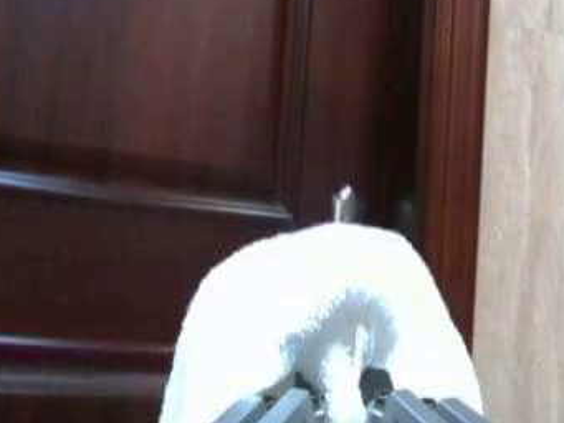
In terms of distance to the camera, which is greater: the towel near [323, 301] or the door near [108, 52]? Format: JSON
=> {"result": "door"}
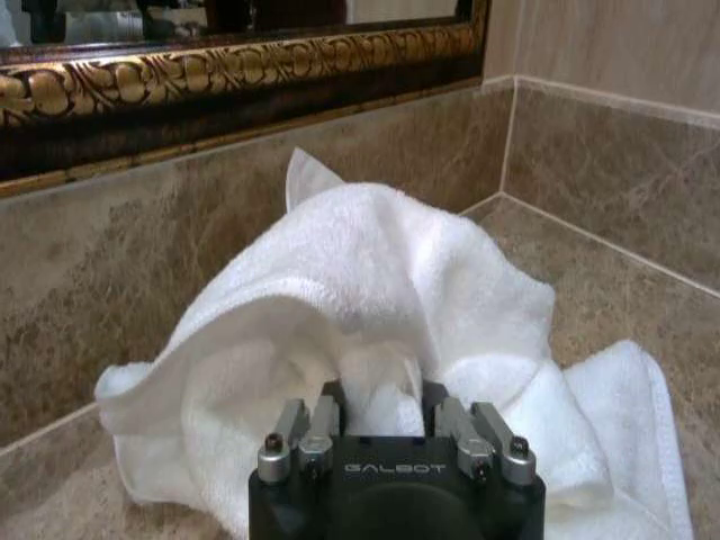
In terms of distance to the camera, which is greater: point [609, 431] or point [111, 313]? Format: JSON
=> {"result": "point [111, 313]"}
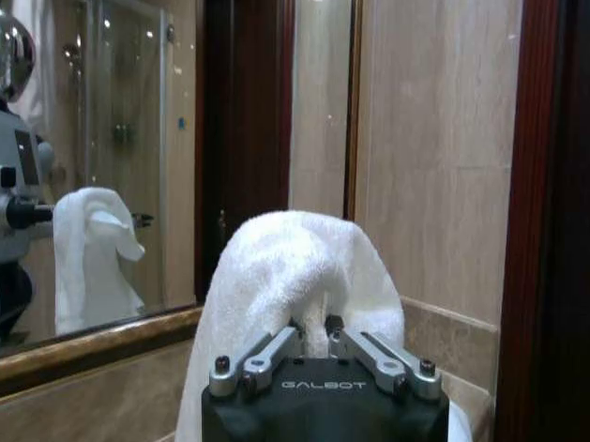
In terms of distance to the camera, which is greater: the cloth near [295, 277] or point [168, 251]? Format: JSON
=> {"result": "point [168, 251]"}
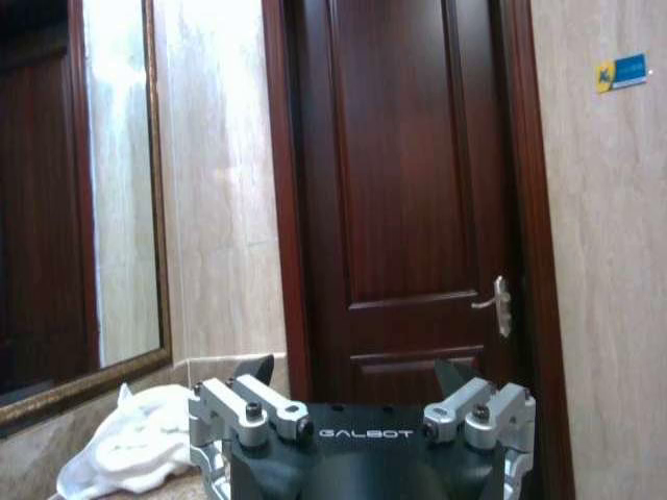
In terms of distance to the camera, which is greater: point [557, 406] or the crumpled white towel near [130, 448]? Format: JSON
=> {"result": "point [557, 406]"}
